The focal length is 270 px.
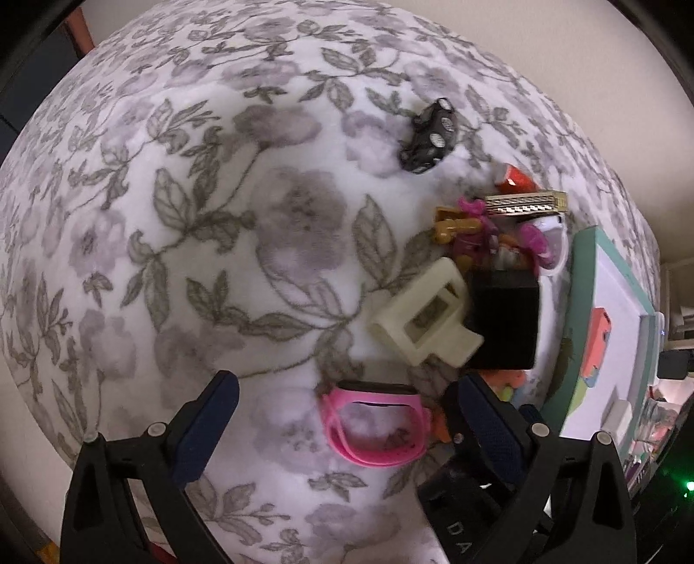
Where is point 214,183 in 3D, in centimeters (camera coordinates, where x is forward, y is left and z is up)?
(14.6, 8.5, 7.4)

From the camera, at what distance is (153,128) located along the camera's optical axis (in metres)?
0.143

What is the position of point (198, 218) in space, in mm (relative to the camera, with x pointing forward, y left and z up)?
(142, 92, 50)

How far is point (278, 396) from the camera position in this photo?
5.42 inches

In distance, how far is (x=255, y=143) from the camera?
0.501ft

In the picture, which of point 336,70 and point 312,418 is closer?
point 312,418

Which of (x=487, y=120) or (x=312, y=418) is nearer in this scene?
(x=312, y=418)

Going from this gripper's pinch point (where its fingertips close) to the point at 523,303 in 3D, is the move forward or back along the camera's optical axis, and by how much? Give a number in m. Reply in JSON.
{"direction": "back", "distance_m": 0.020}

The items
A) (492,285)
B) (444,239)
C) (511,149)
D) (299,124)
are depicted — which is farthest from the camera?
(511,149)

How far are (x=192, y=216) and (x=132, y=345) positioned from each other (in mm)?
91

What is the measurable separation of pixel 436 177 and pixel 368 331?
11.7 cm

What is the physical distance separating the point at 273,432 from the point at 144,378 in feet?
0.290

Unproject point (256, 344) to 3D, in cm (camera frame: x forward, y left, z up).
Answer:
(14.0, 4.9, -2.5)

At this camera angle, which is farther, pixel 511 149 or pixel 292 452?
pixel 511 149

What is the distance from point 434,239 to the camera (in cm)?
16.0

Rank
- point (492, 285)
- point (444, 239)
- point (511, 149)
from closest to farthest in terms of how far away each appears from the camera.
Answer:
point (492, 285)
point (444, 239)
point (511, 149)

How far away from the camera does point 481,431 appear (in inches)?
3.22

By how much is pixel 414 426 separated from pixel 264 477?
3.81 inches

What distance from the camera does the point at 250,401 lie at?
0.135 m

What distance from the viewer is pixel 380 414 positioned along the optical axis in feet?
0.471

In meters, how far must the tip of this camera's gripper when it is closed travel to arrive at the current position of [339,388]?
0.011

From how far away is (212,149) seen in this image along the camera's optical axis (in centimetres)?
14.8

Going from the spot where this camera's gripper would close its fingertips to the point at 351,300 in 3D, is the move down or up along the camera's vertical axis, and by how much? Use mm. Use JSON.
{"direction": "up", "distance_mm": 34}

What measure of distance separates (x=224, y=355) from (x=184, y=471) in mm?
84

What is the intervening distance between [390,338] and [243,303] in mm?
81

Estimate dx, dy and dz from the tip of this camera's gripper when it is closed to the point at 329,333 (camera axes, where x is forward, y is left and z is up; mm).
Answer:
(15, 9, 16)

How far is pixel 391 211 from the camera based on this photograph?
159mm
